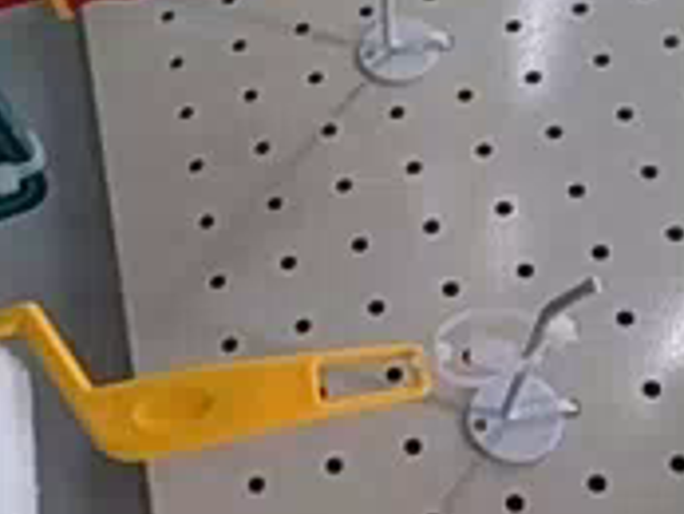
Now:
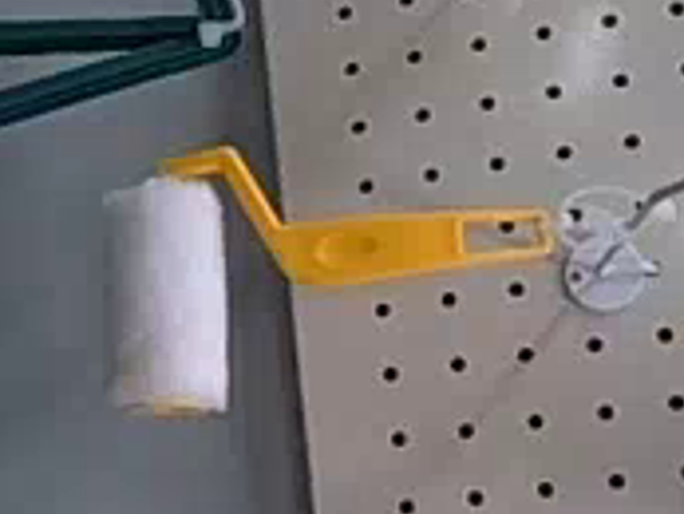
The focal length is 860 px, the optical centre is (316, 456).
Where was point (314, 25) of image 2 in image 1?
[163, 180]
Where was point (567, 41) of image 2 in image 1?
[439, 174]
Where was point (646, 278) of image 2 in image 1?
[565, 419]
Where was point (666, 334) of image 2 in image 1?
[598, 482]
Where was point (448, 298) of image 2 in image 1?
[333, 464]
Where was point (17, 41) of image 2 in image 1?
out of view
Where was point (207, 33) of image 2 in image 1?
[1, 178]
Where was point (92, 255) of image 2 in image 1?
out of view
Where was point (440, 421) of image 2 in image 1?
out of view
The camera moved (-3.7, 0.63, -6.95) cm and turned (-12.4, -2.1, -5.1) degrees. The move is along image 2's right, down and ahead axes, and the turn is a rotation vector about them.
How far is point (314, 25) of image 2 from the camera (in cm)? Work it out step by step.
In image 1: (163, 180)
Lens distortion: small
Without the rotation = (163, 180) rotated by (12.4, 2.1, 5.1) degrees = (218, -55)
Parallax in x = 218 − 314 = -96 px
Pixels from centre = 218 − 316 = -98 px
Depth = (focal length × move right − pixels from centre × move ahead) / parallax = (860 × (-3.7) − (-98) × (-6.95)) / (-96) = (-3182 − 681.1) / (-96) = -3863.1 / (-96) = 40.2 cm
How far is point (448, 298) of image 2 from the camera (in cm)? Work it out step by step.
In image 1: (333, 464)
Lens distortion: small
Without the rotation = (333, 464) rotated by (12.4, 2.1, 5.1) degrees = (373, 278)
Parallax in x = 373 − 448 = -75 px
Pixels from centre = 373 − 316 = 57 px
Depth = (focal length × move right − pixels from centre × move ahead) / parallax = (860 × (-3.7) − 57 × (-6.95)) / (-75) = (-3182 − (-396.15)) / (-75) = -2785.85 / (-75) = 37.1 cm
